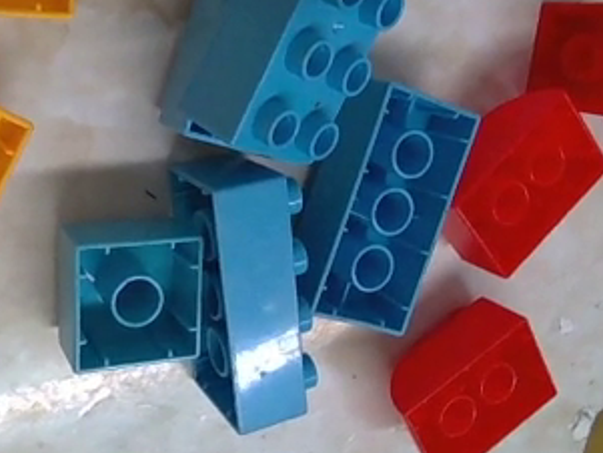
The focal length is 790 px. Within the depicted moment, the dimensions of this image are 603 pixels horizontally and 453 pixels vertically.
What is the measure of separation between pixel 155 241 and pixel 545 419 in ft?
0.576

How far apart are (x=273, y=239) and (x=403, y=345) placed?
8.6 cm

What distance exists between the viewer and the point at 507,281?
27.3cm

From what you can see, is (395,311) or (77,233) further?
(395,311)

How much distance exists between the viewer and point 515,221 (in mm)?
237

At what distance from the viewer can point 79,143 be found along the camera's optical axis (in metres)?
0.192

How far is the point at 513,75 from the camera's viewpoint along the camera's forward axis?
0.252 metres

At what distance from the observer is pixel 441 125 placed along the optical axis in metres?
0.219

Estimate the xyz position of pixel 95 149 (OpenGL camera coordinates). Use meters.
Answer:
(-0.052, 0.020, -0.195)

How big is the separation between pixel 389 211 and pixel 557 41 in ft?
0.260

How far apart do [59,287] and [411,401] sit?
106mm

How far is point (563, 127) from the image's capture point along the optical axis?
0.775ft

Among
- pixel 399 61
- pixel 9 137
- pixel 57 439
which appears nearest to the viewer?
pixel 9 137

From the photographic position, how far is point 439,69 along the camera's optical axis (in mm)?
238

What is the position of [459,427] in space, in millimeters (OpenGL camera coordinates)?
(45, -59, -247)

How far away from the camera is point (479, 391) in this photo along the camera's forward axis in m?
0.248

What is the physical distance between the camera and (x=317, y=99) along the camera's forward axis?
0.585ft

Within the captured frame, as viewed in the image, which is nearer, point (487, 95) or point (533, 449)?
point (487, 95)

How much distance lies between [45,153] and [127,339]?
50 mm

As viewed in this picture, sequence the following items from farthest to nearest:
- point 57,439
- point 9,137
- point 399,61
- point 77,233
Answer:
point 399,61
point 57,439
point 77,233
point 9,137

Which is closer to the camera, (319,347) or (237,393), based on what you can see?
(237,393)

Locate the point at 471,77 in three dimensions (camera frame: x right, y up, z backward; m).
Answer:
(0.051, 0.046, -0.245)
